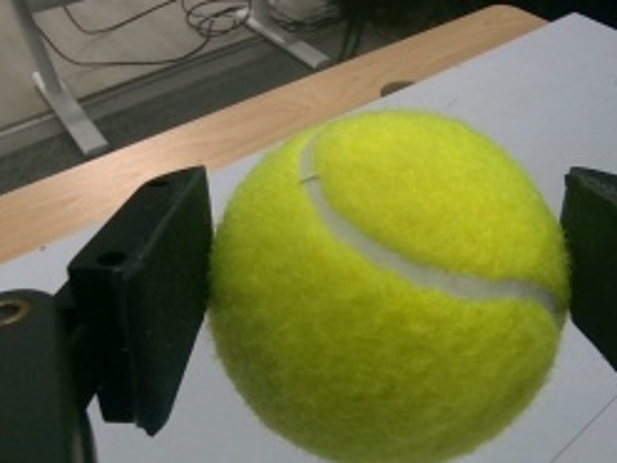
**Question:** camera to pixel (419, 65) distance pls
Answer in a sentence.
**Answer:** From the lens, pixel (419, 65) is about 57.5cm away.

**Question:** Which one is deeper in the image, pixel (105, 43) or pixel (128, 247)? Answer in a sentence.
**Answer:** Of the pair pixel (128, 247) and pixel (105, 43), the one farther out is pixel (105, 43).

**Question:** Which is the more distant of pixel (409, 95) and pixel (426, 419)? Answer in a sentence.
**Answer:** Seen from the camera, of pixel (409, 95) and pixel (426, 419) the further one is pixel (409, 95).

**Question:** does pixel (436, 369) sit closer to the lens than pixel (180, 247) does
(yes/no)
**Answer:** Yes

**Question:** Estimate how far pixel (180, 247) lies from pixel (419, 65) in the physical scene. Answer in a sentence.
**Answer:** The distance from pixel (419, 65) to pixel (180, 247) is 53.7cm.

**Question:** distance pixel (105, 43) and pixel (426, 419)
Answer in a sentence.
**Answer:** Measured in 3D, the distance from pixel (105, 43) to pixel (426, 419) is 227.7cm.

